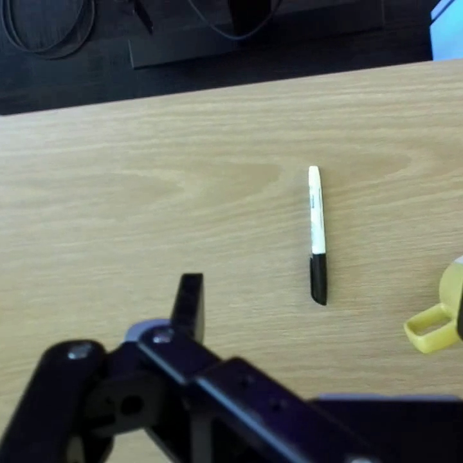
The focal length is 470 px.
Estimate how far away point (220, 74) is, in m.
1.196
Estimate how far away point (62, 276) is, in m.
0.503
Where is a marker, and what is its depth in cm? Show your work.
Location: (316, 208)
Opposite edges: (317, 166), (318, 303)
Apparent size = √((318 - 317)² + (303 - 166)²) = 137 px
Actual size ≈ 13.7 cm
Depth = focal length × actual size / apparent size = 470 × 13.7 / 137 = 47.0 cm
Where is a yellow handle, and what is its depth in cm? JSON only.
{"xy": [431, 341], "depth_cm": 39.5}
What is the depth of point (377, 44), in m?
1.158
